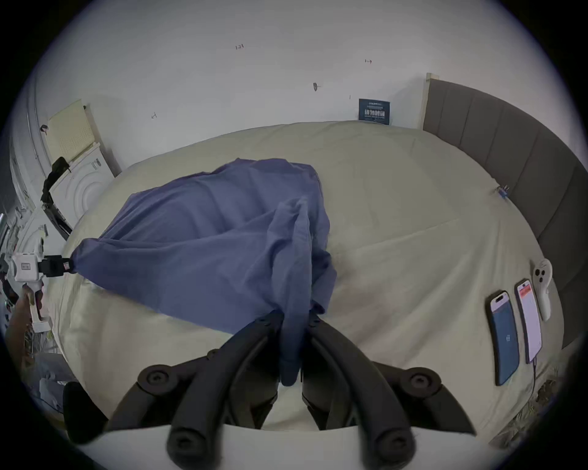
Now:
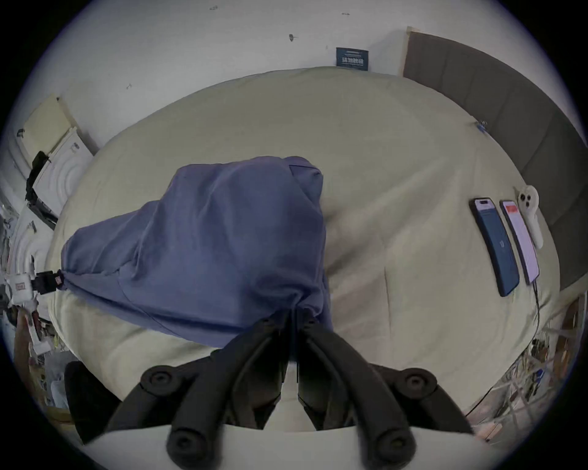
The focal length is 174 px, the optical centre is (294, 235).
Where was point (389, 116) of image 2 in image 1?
[418, 201]
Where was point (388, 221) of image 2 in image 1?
[404, 348]
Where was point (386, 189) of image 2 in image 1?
[408, 311]
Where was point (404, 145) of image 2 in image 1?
[432, 245]
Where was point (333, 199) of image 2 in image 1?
[356, 326]
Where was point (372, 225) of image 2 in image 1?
[389, 353]
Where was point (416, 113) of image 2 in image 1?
[443, 190]
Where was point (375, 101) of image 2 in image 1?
[403, 177]
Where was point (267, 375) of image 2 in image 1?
on the gripper
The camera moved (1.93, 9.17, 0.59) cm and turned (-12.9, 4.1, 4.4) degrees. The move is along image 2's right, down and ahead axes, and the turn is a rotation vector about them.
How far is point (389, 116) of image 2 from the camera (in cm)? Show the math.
In image 1: (418, 201)
Lens distortion: too large to triangulate
Depth ~ 25.5 cm
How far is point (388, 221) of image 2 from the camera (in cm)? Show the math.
In image 1: (404, 348)
Lens distortion: too large to triangulate
Depth ~ 16.0 cm
